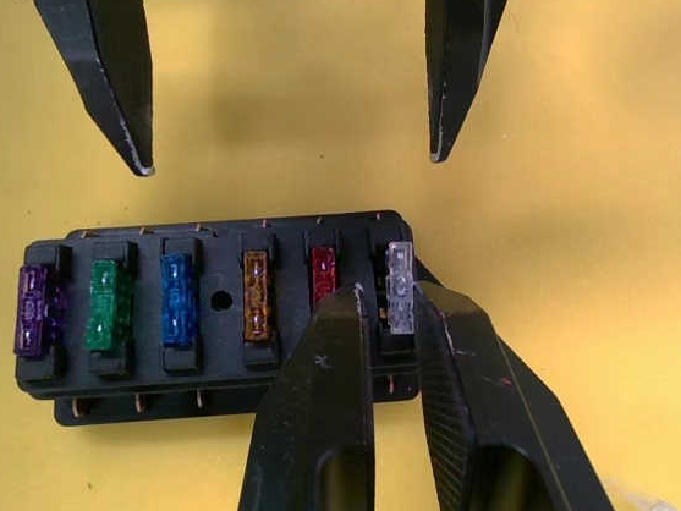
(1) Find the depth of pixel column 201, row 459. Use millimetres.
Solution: Roughly 122 mm.
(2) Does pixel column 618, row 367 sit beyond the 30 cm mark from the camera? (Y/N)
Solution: N.
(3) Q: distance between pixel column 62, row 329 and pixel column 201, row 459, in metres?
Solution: That's roughly 0.05 m.
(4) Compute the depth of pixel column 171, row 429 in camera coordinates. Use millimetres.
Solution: Somewhere near 124 mm.
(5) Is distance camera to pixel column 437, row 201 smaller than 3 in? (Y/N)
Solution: N.
